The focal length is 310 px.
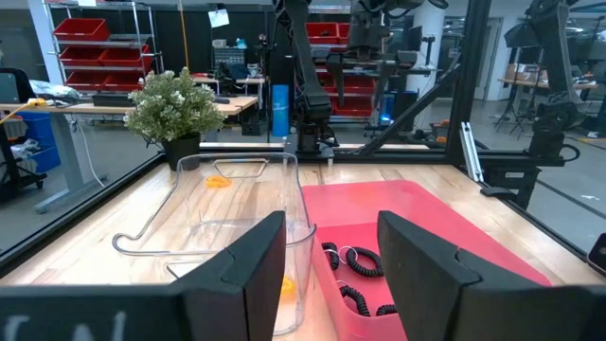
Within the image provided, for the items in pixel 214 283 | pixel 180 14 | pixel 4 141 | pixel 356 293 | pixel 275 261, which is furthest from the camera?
pixel 180 14

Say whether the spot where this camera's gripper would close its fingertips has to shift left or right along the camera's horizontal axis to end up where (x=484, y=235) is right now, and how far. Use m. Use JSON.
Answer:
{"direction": "right", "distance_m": 0.188}

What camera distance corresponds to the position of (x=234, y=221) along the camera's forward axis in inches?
19.37

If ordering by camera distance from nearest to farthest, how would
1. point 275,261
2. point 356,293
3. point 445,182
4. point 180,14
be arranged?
point 275,261 < point 356,293 < point 445,182 < point 180,14

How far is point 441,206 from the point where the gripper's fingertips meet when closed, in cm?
35.0

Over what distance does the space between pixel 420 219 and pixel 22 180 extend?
301.9cm

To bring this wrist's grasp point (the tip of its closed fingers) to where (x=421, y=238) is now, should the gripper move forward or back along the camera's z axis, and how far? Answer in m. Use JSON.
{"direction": "back", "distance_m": 0.028}

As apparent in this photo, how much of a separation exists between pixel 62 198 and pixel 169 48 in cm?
228.3

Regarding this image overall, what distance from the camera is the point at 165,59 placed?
12.343ft

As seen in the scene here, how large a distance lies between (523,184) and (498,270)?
0.763 metres

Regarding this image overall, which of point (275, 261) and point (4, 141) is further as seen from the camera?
point (4, 141)

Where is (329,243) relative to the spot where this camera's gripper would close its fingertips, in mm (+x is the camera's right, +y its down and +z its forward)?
(23, 77, 310)

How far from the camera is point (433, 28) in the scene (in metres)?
3.717

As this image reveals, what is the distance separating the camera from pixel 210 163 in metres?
0.735

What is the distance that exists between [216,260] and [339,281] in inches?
12.38

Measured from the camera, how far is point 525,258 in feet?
1.371

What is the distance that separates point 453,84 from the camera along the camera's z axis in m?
0.698

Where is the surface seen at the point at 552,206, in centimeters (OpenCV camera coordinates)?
(171.0, 22.6, 210.0)

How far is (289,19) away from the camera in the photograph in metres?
0.707

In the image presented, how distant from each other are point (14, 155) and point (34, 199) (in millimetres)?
403

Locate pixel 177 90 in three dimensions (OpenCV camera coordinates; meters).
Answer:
(-0.269, -0.174, 0.641)

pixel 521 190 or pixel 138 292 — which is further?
pixel 521 190

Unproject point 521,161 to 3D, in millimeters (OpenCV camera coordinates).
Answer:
(476, -26, 670)

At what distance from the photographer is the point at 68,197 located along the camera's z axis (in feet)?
7.427

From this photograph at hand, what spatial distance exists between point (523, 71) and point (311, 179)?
4.065m

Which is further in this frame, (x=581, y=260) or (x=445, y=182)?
(x=445, y=182)

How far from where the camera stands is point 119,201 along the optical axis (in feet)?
1.834
